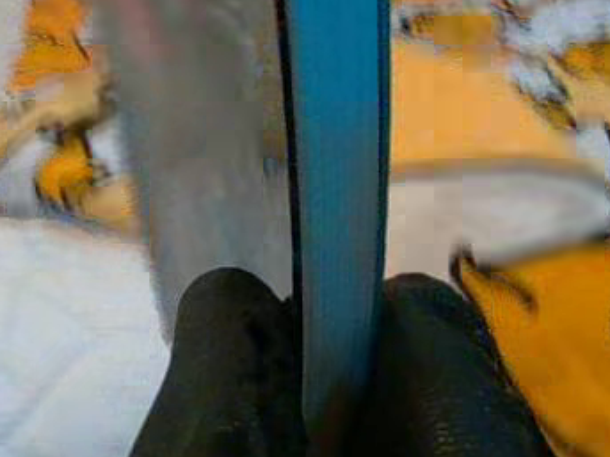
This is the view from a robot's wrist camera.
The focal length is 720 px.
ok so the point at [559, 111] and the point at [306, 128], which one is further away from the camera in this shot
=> The point at [559, 111].
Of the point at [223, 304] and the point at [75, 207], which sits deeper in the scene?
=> The point at [75, 207].
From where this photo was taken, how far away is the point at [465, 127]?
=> 0.437 m.
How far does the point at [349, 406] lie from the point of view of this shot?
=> 0.076 m.
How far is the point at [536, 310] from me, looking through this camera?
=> 0.370 m.
